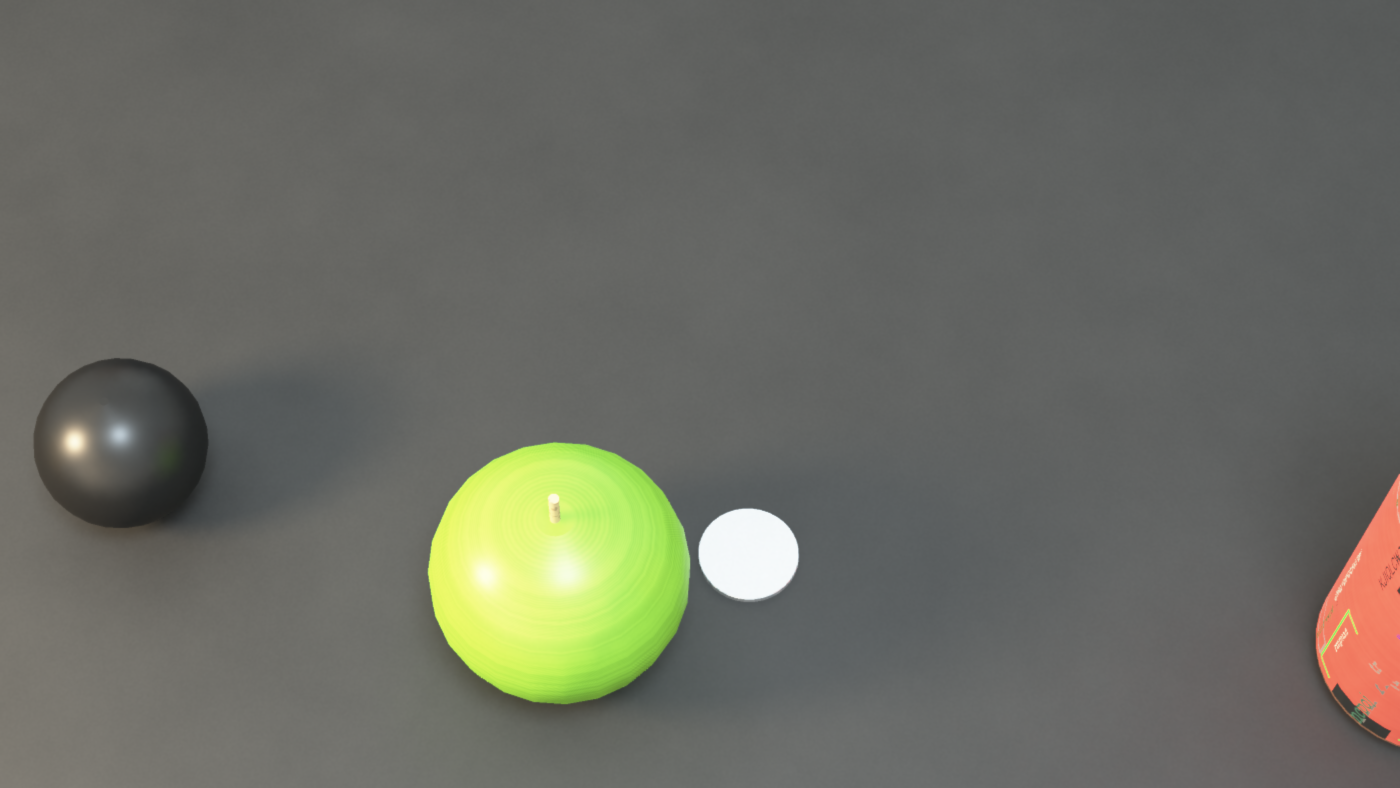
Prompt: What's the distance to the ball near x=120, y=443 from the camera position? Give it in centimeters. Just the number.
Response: 57.2

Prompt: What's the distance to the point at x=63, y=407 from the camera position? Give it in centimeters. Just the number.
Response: 57.6

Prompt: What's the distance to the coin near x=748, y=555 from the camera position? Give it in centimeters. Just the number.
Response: 60.1

